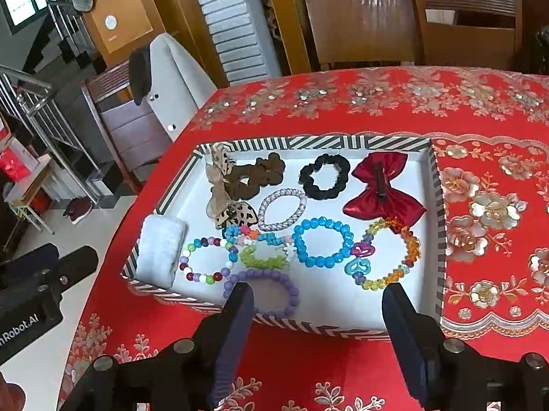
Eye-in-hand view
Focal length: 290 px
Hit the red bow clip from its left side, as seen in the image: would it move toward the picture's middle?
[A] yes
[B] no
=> B
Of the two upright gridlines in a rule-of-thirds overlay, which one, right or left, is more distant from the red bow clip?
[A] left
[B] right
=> A
